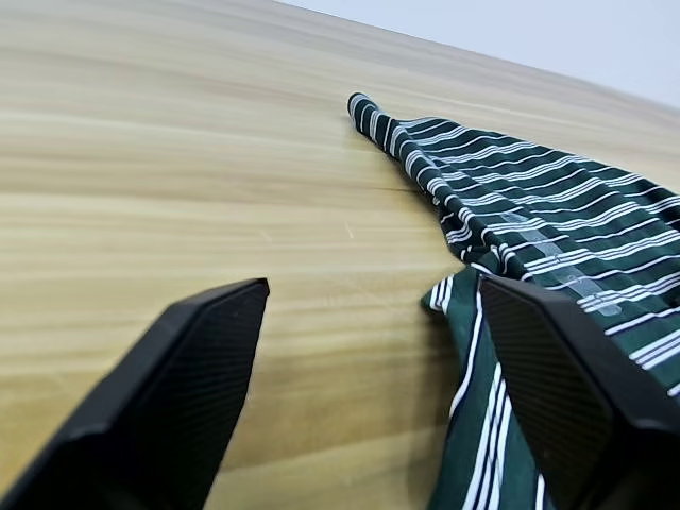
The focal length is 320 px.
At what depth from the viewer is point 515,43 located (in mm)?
625

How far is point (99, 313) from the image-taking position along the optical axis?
0.408 feet

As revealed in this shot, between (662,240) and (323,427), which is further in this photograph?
(662,240)

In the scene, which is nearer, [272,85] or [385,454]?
[385,454]

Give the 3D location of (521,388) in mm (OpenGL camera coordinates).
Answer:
(41, -27, -75)

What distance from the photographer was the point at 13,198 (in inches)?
6.04

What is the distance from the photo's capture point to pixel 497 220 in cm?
21.4

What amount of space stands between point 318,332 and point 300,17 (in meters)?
0.53

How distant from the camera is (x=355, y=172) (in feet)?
0.79

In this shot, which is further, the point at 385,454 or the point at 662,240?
the point at 662,240

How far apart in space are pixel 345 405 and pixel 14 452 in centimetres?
10.3

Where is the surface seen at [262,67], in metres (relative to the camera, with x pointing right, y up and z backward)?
(-0.085, 0.212, -0.329)

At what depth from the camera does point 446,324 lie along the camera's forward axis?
165mm

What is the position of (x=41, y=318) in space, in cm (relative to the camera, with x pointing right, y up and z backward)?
(-11.2, -1.6, -11.8)

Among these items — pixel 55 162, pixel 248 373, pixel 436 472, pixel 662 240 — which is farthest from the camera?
pixel 662 240

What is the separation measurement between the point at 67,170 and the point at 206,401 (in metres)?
0.18

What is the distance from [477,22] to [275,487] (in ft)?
2.52

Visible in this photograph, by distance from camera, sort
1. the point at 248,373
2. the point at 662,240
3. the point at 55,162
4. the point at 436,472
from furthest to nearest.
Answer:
the point at 662,240 → the point at 55,162 → the point at 436,472 → the point at 248,373

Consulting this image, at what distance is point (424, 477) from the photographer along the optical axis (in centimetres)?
11.7

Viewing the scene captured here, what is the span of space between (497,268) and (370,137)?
0.533 feet

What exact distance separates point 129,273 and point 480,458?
161mm

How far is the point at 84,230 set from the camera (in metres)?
0.15

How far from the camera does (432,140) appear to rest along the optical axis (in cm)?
28.6
